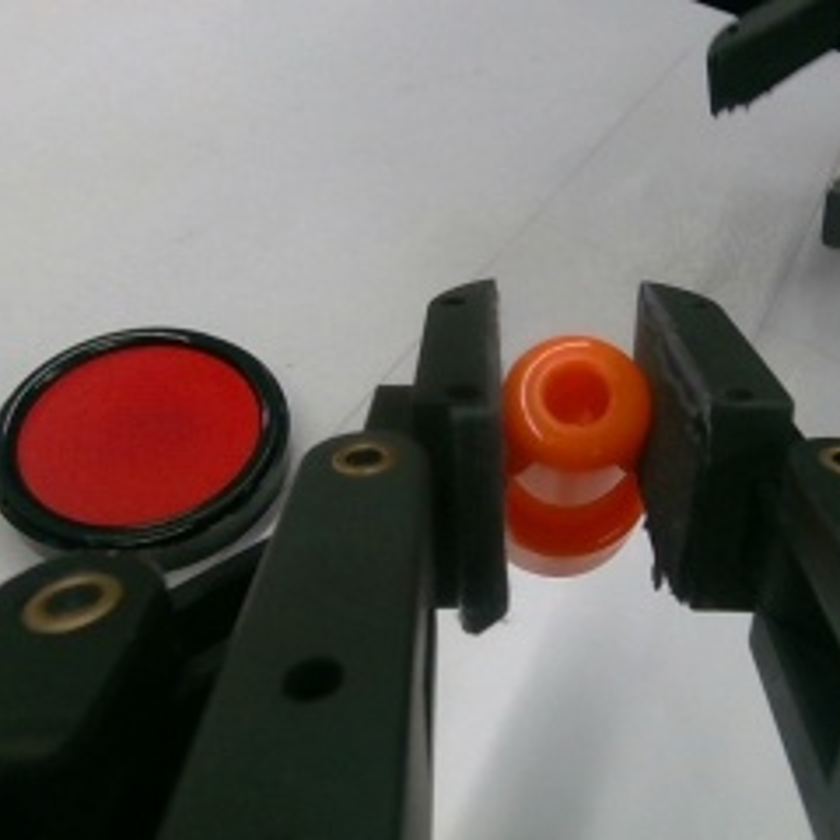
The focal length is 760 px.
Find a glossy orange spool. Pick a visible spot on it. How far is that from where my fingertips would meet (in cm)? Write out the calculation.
Where the fingertips would meet: at (548, 387), depth: about 10.8 cm
Glossy orange spool: at (579, 411), depth: about 10.5 cm
Ahead = object depth - fingertip depth = 10.5 - 10.8 = -0.3 cm
Right of the fingertips: about 0.4 cm
Down from the fingertips: about 0.3 cm
Distance = sqrt(ahead^2 + right^2 + down^2) = sqrt((-0.3)^2 + 0.4^2 + 0.3^2) = 0.6 cm
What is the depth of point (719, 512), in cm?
8.5
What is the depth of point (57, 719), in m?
0.049
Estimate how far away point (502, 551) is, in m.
0.085
